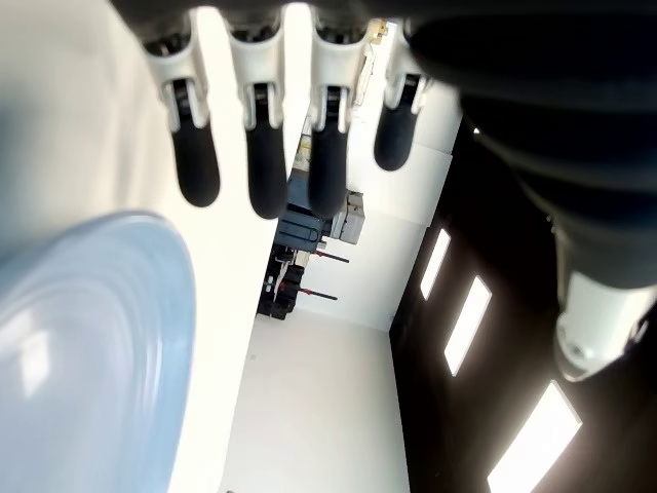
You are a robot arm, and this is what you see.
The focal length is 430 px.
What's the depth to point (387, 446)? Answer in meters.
3.842 meters
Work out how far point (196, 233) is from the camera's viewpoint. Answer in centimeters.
21.3 centimeters
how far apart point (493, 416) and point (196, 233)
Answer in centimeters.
335.3 centimeters
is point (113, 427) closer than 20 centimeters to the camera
yes
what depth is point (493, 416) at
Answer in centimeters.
297.1 centimeters
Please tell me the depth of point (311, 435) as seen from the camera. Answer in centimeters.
372.7 centimeters
